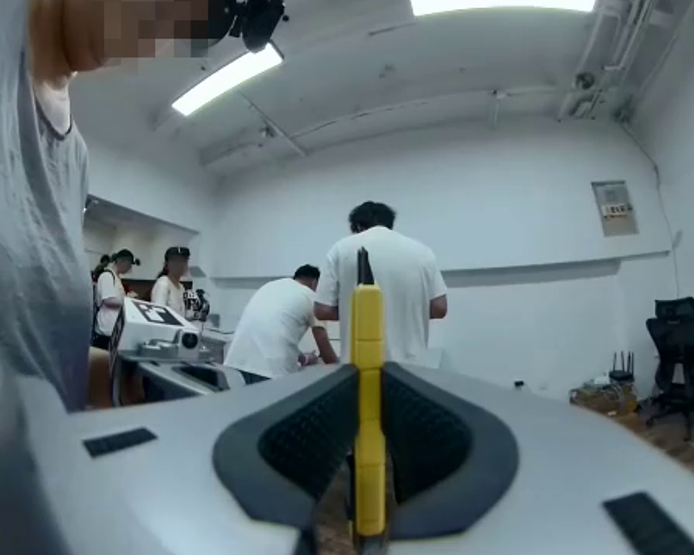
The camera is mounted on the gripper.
Q: From where the camera stands, is the spot at pixel 367,364 or the surface at 471,139 closer?
A: spot at pixel 367,364
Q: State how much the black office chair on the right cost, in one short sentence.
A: The photo doesn't show what the chair cost, so I can't tell.
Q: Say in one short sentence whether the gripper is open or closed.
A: The gripper is closed around a slim yellow object.
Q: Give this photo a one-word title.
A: Workspace
Q: How far back from the lens is the surface at 249,145, in m?
A: 2.56
